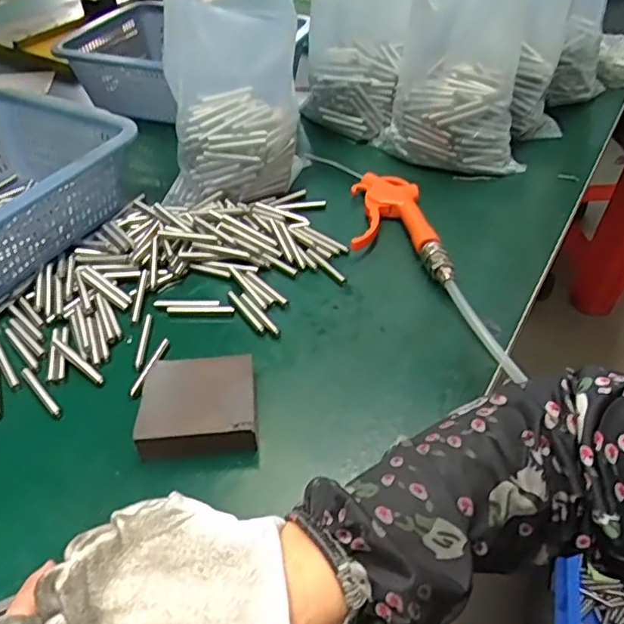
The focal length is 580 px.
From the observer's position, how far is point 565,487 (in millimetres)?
278

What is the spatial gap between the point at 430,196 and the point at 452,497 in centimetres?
45.2

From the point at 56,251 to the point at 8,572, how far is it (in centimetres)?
31.5

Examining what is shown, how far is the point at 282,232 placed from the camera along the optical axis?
57.6cm

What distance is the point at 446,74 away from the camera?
0.659 meters

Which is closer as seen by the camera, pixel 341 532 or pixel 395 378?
pixel 341 532

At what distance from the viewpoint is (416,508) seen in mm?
259

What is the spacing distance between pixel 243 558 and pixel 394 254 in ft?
1.254

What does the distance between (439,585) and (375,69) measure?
62.6cm

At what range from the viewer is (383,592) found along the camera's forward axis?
0.762 ft

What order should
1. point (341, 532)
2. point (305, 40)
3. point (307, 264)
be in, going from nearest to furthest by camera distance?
point (341, 532)
point (307, 264)
point (305, 40)

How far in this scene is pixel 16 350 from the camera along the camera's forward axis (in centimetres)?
47.3

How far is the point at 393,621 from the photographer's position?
0.767 feet

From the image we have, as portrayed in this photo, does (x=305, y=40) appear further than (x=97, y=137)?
Yes

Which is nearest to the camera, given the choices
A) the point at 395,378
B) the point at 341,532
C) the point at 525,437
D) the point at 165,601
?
the point at 165,601

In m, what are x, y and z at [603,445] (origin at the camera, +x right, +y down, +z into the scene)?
(0.138, 0.063, 0.276)

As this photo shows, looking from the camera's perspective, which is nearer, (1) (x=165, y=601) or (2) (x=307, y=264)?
(1) (x=165, y=601)

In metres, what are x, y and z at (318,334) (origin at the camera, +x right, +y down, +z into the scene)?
(0.005, 0.019, 0.490)

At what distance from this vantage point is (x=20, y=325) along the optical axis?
1.624 feet

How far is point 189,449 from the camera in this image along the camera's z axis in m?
0.403

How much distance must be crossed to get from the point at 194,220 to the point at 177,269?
0.214ft

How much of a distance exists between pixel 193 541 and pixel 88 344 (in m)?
0.271

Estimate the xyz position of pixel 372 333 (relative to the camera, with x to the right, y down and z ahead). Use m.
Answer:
(0.050, 0.018, 0.486)
